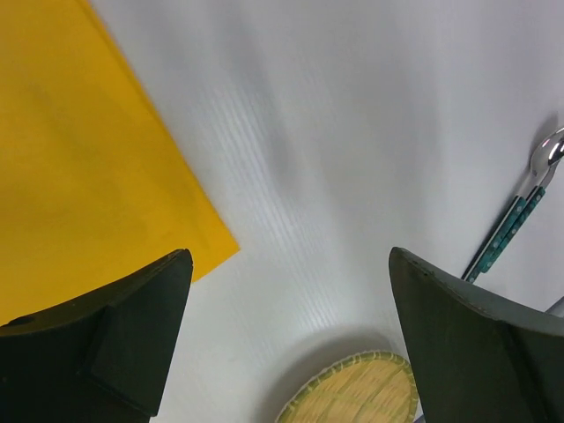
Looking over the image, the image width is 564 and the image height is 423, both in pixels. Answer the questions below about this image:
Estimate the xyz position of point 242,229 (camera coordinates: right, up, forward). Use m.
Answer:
(-0.030, -0.012, 0.237)

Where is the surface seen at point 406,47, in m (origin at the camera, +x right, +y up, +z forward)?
(0.090, 0.124, 0.256)

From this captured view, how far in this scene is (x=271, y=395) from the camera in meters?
0.293

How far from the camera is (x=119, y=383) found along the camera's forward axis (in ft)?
0.287

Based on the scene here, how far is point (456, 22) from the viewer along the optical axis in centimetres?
27.0

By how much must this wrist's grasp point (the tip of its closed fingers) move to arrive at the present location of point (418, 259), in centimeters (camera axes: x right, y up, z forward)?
(4.7, 0.2, -2.4)

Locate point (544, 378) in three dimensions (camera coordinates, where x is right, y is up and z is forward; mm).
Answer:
(44, -28, 58)

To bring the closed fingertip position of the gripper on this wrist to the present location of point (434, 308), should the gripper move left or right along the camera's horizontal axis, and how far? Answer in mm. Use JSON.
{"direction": "right", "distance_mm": 43}

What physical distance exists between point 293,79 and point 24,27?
14.3 cm

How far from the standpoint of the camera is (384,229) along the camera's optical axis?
297mm

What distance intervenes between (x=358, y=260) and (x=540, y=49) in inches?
10.54

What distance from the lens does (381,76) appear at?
253mm

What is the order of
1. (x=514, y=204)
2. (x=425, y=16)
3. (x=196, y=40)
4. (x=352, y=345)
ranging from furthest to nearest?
1. (x=514, y=204)
2. (x=352, y=345)
3. (x=425, y=16)
4. (x=196, y=40)

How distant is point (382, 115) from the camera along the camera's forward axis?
0.263 metres

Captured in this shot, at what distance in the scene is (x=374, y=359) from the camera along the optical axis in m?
0.308

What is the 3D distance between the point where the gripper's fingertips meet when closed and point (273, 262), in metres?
0.109

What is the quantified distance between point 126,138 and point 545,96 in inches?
15.49

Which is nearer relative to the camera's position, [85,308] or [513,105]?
[85,308]

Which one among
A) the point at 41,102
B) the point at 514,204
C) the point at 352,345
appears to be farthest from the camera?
the point at 514,204

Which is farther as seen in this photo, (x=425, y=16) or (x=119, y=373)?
(x=425, y=16)

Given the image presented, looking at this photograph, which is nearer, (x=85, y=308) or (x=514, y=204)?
(x=85, y=308)

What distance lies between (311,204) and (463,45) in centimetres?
18.4

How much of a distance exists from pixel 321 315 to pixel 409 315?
0.178m

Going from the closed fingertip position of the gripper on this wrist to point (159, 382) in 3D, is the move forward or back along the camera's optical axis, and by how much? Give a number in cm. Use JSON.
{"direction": "back", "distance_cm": 3.6}

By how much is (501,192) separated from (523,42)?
0.468 feet

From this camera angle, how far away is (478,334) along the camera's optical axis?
0.077m

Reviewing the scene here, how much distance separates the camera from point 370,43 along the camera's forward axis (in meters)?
0.242
